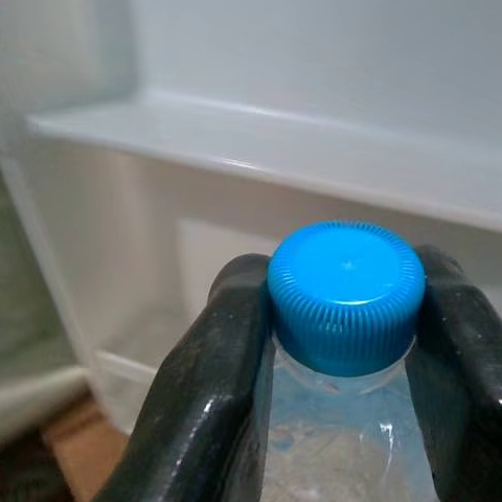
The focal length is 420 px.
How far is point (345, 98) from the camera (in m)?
0.23
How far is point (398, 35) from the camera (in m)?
0.20
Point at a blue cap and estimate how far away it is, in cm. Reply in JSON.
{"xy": [346, 284], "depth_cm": 7.5}
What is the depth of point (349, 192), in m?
0.20
